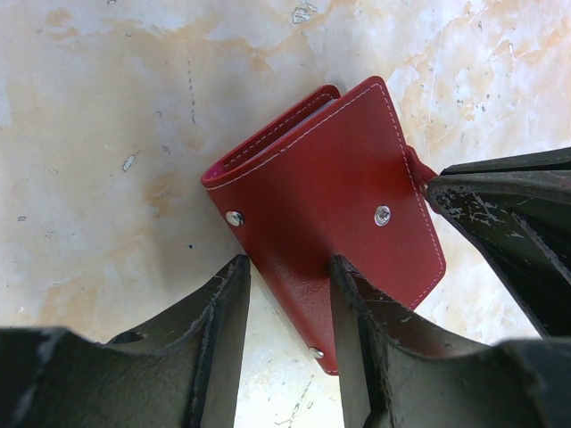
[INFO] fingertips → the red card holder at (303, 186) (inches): 1.2
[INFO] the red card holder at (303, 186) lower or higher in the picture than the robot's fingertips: higher
